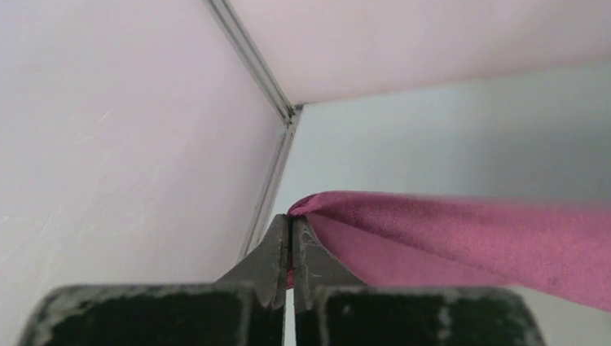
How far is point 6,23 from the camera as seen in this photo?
1.249 feet

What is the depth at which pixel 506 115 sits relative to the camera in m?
0.611

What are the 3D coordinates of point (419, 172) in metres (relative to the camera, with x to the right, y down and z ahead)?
(0.198, -0.001, 0.616)

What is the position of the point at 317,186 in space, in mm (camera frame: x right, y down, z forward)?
(23, 28, 693)

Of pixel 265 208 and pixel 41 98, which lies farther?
pixel 265 208

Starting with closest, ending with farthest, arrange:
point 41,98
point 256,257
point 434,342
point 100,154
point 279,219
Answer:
point 434,342 < point 256,257 < point 279,219 < point 41,98 < point 100,154

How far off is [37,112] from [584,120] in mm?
762

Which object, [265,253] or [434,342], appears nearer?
[434,342]

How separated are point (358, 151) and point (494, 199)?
0.258 metres

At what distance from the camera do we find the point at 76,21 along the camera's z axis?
448 mm

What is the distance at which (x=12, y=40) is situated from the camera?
1.263 ft

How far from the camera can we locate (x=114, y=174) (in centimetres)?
48.7

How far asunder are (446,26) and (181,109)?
487mm

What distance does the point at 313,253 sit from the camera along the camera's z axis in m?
0.097

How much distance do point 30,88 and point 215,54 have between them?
349 millimetres

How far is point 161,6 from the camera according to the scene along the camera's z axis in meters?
0.573

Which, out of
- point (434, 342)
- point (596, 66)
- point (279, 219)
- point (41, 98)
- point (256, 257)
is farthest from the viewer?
point (596, 66)

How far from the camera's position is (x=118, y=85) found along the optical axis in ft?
1.635

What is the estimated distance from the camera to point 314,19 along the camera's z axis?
674mm

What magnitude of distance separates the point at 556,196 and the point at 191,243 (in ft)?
1.889

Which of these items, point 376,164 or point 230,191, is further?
point 230,191

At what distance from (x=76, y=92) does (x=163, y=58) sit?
166 millimetres

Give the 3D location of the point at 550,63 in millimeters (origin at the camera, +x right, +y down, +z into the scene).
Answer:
(436, -196, 632)
